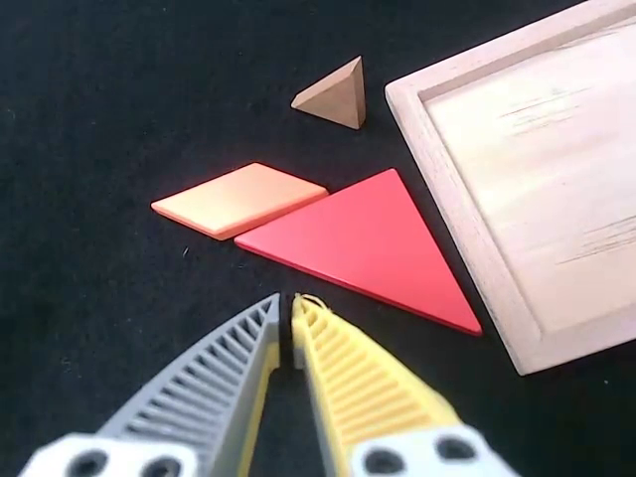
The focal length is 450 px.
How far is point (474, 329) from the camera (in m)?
0.146
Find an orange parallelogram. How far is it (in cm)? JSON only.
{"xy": [239, 198], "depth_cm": 18.2}
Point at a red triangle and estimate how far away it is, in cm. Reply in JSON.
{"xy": [368, 243], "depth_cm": 16.3}
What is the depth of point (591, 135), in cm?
16.5
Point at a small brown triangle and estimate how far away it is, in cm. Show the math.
Pixel: (333, 94)
Opposite edges: (324, 78), (356, 130)
Size in pixels = sqrt((356 - 324)^2 + (130 - 78)^2) = 61 px
Real size ≈ 2.5 cm
Distance = focal length * real size / size in pixels = 450 * 2.5 / 61 = 18.4 cm
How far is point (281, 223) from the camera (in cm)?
17.3
